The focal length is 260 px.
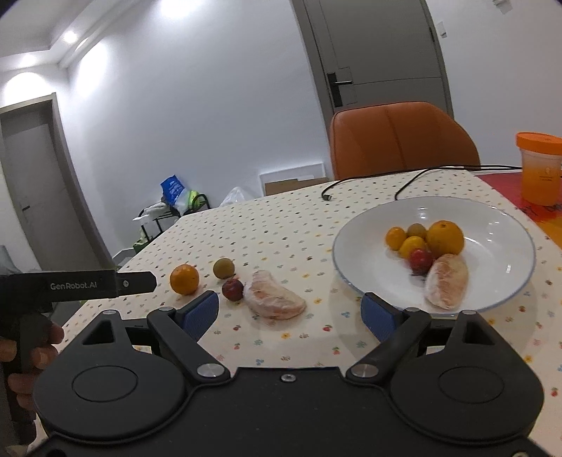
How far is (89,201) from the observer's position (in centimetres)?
217.2

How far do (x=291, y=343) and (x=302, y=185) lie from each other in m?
1.598

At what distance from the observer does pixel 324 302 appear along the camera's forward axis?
240mm

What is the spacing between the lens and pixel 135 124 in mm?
1802

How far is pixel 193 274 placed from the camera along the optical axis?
0.307 m

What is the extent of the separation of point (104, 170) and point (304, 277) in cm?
261.4

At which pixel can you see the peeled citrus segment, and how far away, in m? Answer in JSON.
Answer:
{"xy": [275, 297], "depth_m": 0.242}

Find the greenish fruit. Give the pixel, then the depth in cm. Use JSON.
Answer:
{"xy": [223, 268], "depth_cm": 32.0}

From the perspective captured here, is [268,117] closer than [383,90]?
No

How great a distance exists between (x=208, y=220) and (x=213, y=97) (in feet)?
4.810

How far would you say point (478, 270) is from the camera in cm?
20.5

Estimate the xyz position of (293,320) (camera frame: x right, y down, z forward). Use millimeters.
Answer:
(5, 80, 230)

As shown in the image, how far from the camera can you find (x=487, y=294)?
171mm

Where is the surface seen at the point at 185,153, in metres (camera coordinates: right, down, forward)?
(-0.795, -0.613, 1.858)

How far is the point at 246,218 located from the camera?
0.509 meters

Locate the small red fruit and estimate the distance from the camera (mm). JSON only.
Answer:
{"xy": [232, 289], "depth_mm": 275}

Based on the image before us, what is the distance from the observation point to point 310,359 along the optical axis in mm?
185

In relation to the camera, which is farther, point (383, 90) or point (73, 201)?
point (73, 201)

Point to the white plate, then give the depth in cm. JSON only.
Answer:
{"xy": [492, 281], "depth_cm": 18.3}

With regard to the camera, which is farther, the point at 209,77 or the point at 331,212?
the point at 209,77

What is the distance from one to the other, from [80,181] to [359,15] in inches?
113.39
